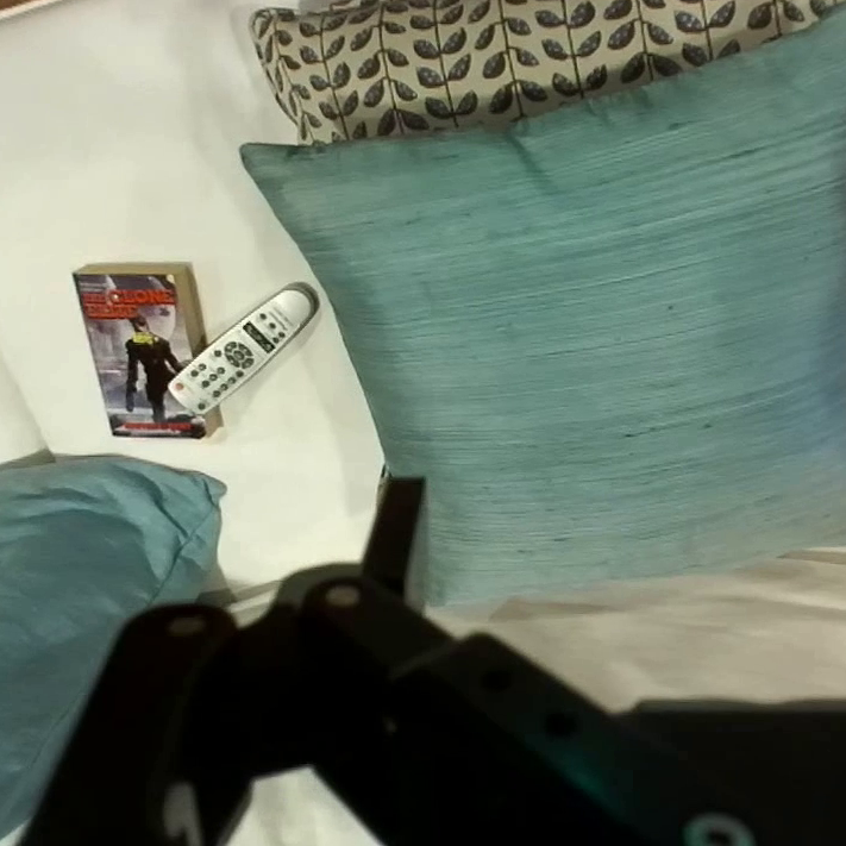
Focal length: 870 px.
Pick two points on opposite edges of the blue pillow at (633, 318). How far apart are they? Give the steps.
Physical span ~ 31.1 cm
Endpoints: (580, 103), (696, 568)
Span in pixels = sqrt((696 - 580)**2 + (568 - 103)**2) = 479 px
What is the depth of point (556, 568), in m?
0.60
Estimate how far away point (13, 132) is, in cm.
80.8
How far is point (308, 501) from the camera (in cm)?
92.1
